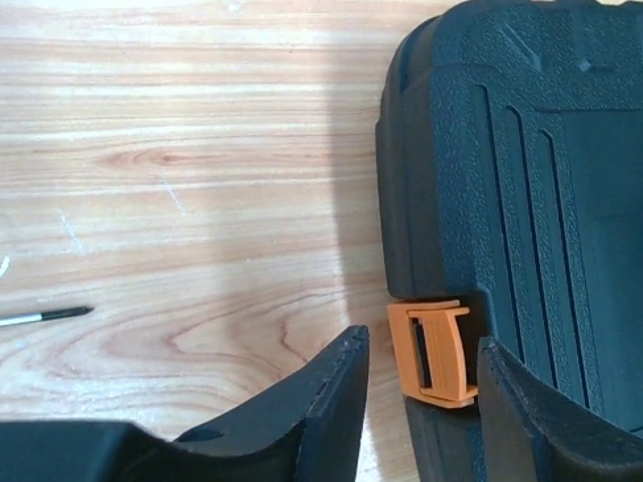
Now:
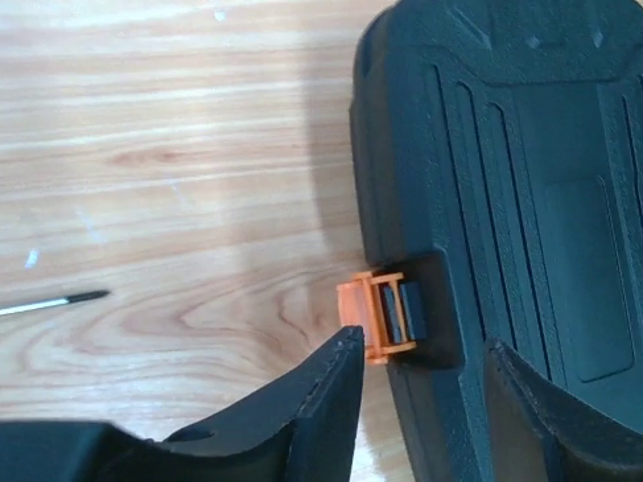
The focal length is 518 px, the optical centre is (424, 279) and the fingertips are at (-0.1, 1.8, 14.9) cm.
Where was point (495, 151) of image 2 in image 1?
[543, 182]
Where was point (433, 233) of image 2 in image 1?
[477, 271]
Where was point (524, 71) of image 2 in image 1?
[574, 97]
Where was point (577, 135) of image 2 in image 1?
[625, 167]
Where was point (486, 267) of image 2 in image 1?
[530, 308]
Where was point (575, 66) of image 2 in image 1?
[624, 94]
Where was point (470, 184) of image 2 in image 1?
[516, 217]
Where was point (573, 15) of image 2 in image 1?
[625, 38]
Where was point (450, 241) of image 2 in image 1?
[494, 279]
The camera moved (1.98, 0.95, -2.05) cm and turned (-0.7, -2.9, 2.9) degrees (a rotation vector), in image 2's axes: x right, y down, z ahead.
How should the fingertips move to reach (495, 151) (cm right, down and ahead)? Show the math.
Match in image 1: (543, 182)
Lens distortion: small
With the camera's turn undone = (543, 182) rotated by (0.7, 2.9, -2.9) degrees = (566, 167)
Disparity in x = 566 - 495 = 71 px
Pixels from centre = 566 - 424 = 142 px
Depth = (focal length * move right - pixels from centre * move ahead) / disparity = (518 * 1.98 - 142 * (-2.05)) / 71 = (1025.64 - (-291.1)) / 71 = 1316.74 / 71 = 18.5 cm
Right of the camera = (x - centre x) * depth / focal length = (495 - 424) * 18.5 / 518 = 2.5 cm
Down from the camera = (y - centre y) * depth / focal length = (151 - 279) * 18.5 / 518 = -4.6 cm
Offset = (right, down, depth) - fingertips = (2.5, -4.6, 18.5) - (-0.1, 1.8, 14.9) = (2.6, -6.4, 3.6) cm
Between the fingers? no
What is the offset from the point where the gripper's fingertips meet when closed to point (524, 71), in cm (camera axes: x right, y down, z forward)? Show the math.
Match in image 1: (574, 97)
Lens distortion: small
With the camera's turn undone = (574, 97) rotated by (0.7, 2.9, -2.9) degrees = (594, 79)
Disparity in x = 594 - 524 = 70 px
Pixels from centre = 594 - 424 = 170 px
Depth = (focal length * move right - pixels from centre * move ahead) / disparity = (518 * 1.98 - 170 * (-2.05)) / 70 = (1025.64 - (-348.5)) / 70 = 1374.14 / 70 = 19.6 cm
Right of the camera = (x - centre x) * depth / focal length = (524 - 424) * 19.6 / 518 = 3.8 cm
Down from the camera = (y - centre y) * depth / focal length = (71 - 279) * 19.6 / 518 = -7.9 cm
Offset = (right, down, depth) - fingertips = (3.8, -7.9, 19.6) - (-0.1, 1.8, 14.9) = (3.9, -9.7, 4.7) cm
Between the fingers? no
